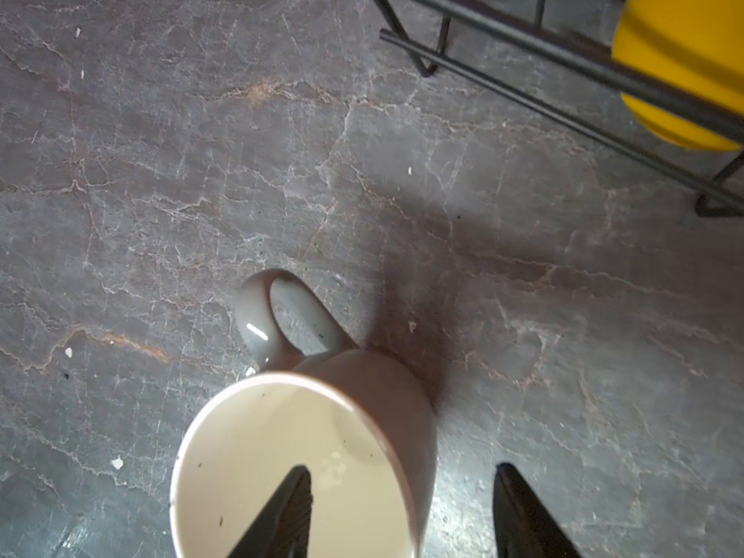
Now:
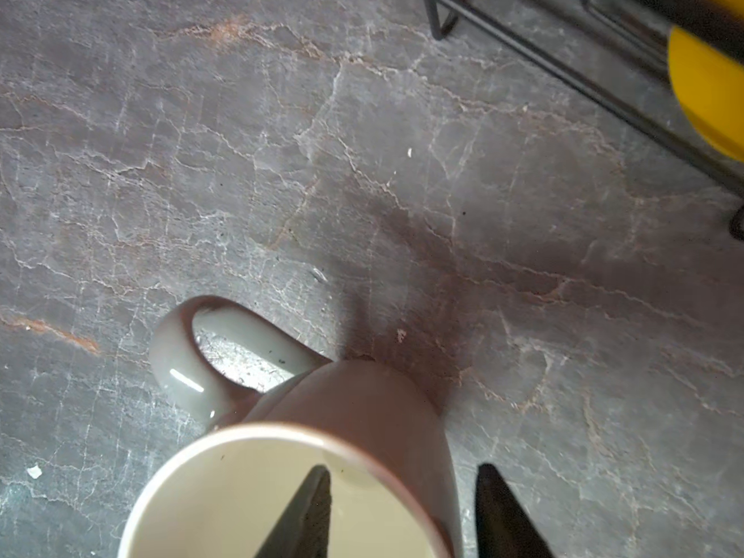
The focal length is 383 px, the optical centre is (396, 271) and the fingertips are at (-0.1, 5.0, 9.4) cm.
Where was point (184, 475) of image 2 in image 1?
[231, 410]
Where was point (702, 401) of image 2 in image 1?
[690, 368]
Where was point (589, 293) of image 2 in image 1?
[574, 276]
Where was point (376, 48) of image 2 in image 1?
[377, 89]
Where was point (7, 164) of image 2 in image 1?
[96, 212]
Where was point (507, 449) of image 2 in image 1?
[513, 423]
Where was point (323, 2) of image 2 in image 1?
[333, 59]
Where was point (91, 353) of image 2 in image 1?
[160, 359]
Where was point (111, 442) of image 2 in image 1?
[177, 434]
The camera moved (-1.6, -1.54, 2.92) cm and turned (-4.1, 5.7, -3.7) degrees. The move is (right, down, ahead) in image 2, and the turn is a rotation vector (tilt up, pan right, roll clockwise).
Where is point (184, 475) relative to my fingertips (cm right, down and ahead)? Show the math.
Same point in image 1: (231, 410)
Lens distortion: small
With the camera's turn undone = (231, 410) rotated by (4.1, -5.7, 3.7) degrees = (180, 373)
Shift in y = 373 - 475 = -102 px
Pixels from centre = 373 - 271 = 102 px
Depth = (focal length * move down - pixels from centre * move ahead) / shift = (383 * (-1.54) - 102 * 2.92) / (-102) = (-589.82 - 297.84) / (-102) = -887.66 / (-102) = 8.7 cm
Right of the camera ≈ -4.8 cm
Down from the camera ≈ 4.4 cm
Offset = (right, down, depth) - fingertips = (-4.8, 4.4, 8.7) - (-0.1, 5.0, 9.4) = (-4.7, -0.6, -0.7) cm
Between the fingers? maybe
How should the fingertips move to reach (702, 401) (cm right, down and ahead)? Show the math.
Same point in image 1: (690, 368)
Lens distortion: small
With the camera's turn undone = (690, 368) rotated by (4.1, -5.7, 3.7) degrees = (624, 350)
Shift in x = 624 - 702 = -78 px
Pixels from centre = 624 - 396 = 228 px
Depth = (focal length * move right - pixels from centre * move ahead) / shift = (383 * (-1.6) - 228 * 2.92) / (-78) = (-612.8 - 665.76) / (-78) = -1278.56 / (-78) = 16.4 cm
Right of the camera ≈ 13.2 cm
Down from the camera ≈ 5.2 cm
Offset = (right, down, depth) - fingertips = (13.2, 5.2, 16.4) - (-0.1, 5.0, 9.4) = (13.3, 0.2, 7.0) cm
Between the fingers? no
